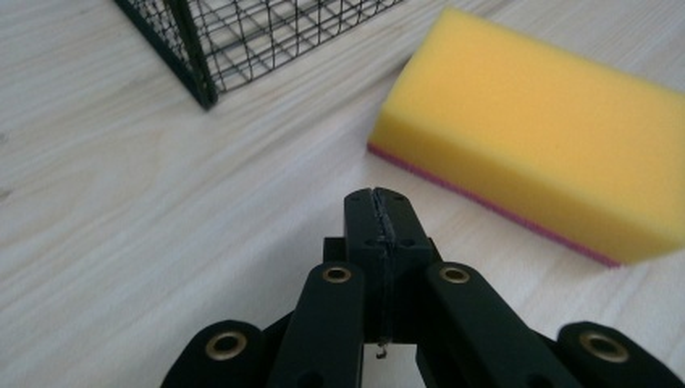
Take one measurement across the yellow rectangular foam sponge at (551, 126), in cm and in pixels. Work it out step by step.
Real span ≈ 7.3 cm
Opposite edges: (515, 219), (580, 57)
Apparent span = sqrt((580 - 515)^2 + (219 - 57)^2) = 175 px
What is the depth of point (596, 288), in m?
0.13
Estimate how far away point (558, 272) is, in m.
0.14
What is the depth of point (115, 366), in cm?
11.2
